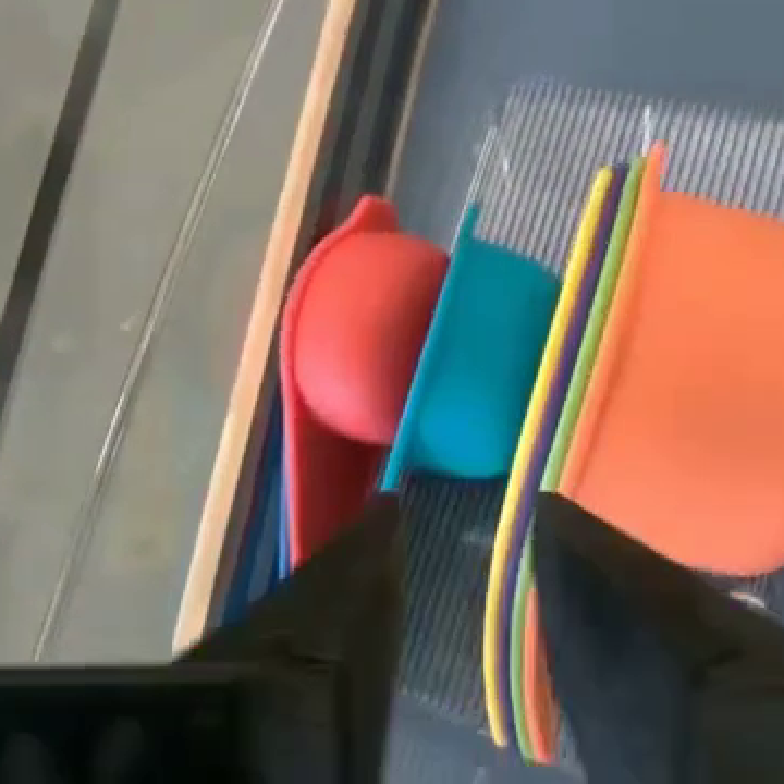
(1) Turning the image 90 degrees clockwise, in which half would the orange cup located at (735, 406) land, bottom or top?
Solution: bottom
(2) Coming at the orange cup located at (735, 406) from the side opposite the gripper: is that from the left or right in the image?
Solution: right
